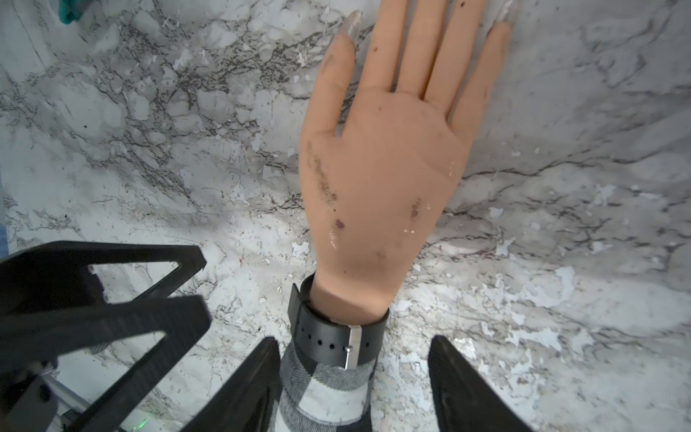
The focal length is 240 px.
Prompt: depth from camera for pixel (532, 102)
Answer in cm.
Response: The depth is 12.9 centimetres.

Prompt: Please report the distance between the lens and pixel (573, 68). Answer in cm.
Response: Pixel (573, 68) sits about 12.2 centimetres away.

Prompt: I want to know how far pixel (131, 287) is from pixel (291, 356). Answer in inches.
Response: That's roughly 9.4 inches.

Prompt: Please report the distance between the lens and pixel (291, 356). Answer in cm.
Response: Estimated at 13.7 centimetres.

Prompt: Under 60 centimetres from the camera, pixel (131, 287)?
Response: yes

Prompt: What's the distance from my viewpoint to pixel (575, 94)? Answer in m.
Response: Approximately 0.122 metres.

